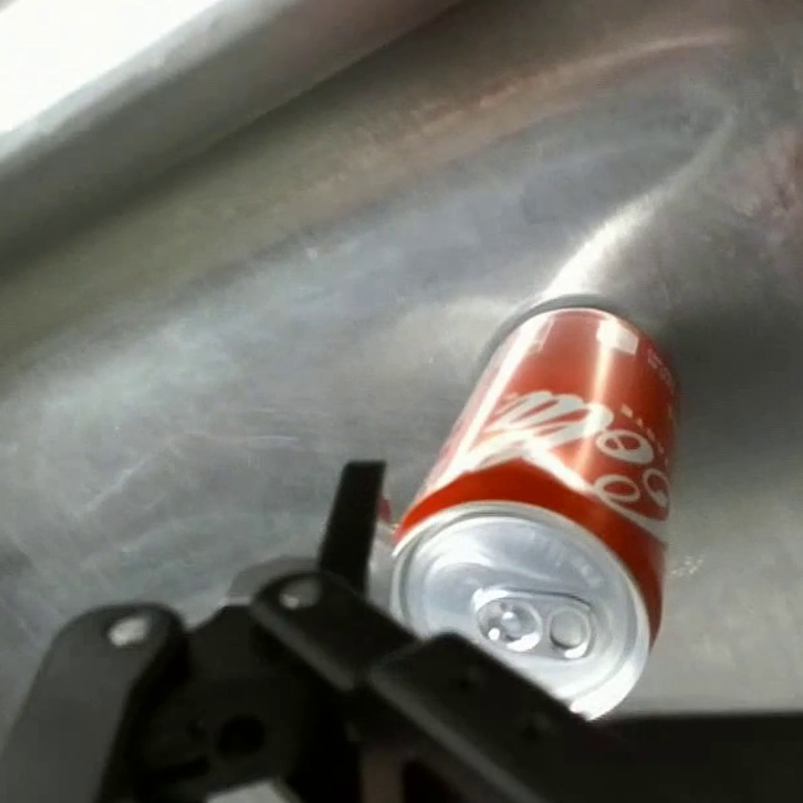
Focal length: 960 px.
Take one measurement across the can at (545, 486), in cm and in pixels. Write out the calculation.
True span ≈ 5.2 cm
Endpoints: (448, 439), (664, 545)
Span in the image = √((664 − 448)² + (545 − 439)²) = 241 px
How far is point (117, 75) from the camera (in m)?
0.143
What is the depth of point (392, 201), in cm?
26.7
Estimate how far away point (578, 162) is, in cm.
25.0
